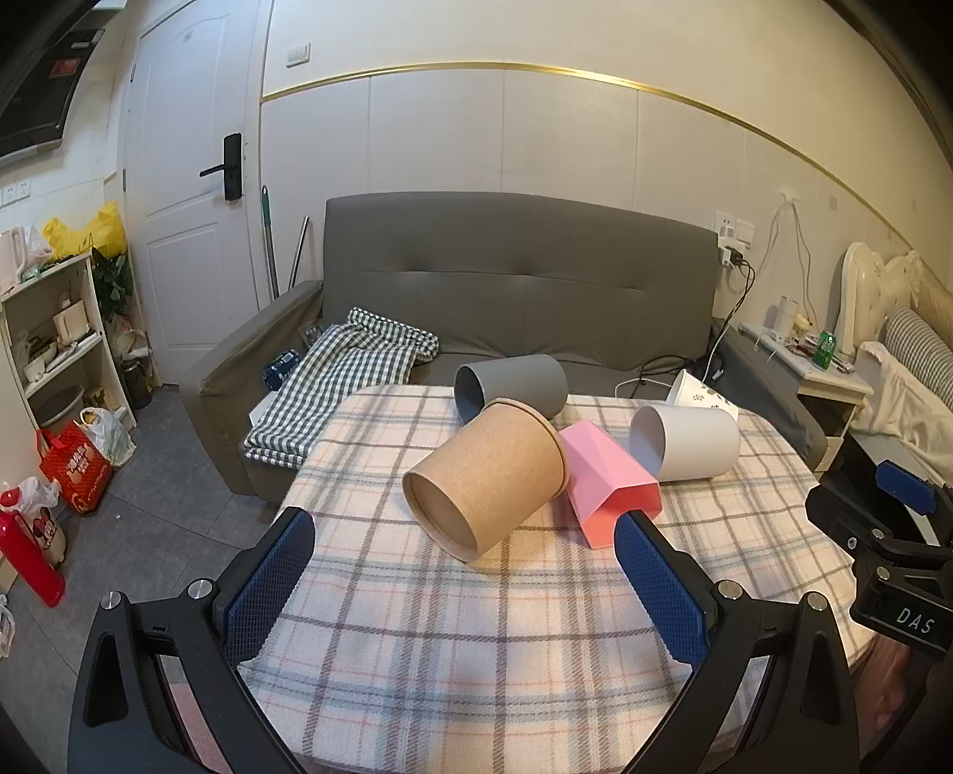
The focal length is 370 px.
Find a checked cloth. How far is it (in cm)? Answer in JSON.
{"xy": [346, 375], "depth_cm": 77.9}
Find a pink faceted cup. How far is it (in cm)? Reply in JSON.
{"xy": [608, 483], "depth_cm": 22.7}
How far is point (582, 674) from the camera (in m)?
0.166
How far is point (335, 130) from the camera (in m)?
0.836
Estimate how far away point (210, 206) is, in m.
0.975
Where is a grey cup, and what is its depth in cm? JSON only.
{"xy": [513, 384], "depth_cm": 33.9}
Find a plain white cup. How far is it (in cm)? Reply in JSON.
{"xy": [685, 441], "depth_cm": 27.1}
